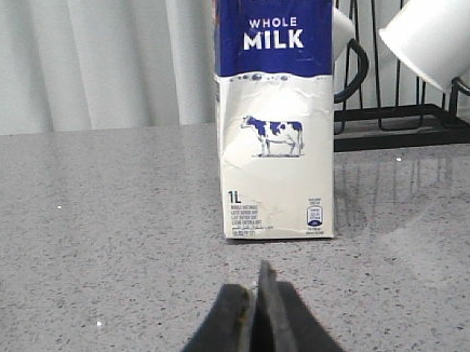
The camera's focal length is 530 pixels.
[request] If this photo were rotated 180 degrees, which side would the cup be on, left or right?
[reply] left
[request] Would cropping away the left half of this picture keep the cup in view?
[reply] yes
